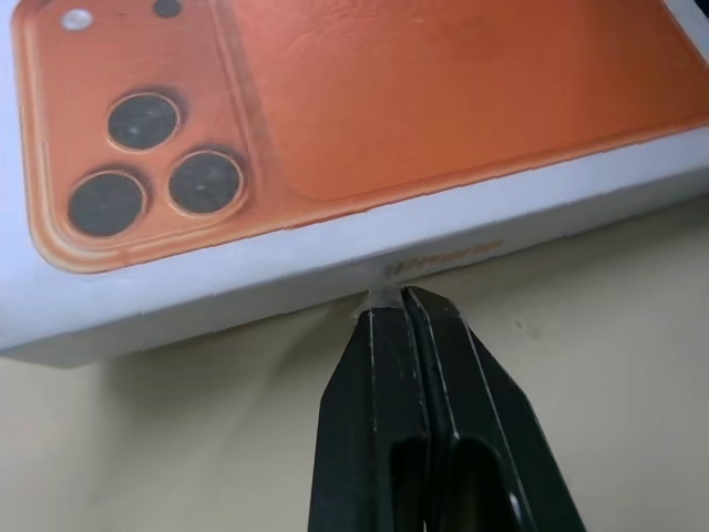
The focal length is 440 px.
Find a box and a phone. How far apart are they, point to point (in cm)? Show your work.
Box: at (223, 163), depth ~ 8.4 cm
Phone: at (191, 124), depth ~ 8.6 cm
Difference across the image ~ 1.1 cm
Depth difference = 8.6 - 8.4 = 0.2 cm
Distance = sqrt(difference across the image**2 + depth difference**2) = sqrt(1.1**2 + 0.2**2) = 1.1 cm
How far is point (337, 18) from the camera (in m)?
0.10
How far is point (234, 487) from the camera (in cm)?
9.5
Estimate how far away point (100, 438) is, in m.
0.10
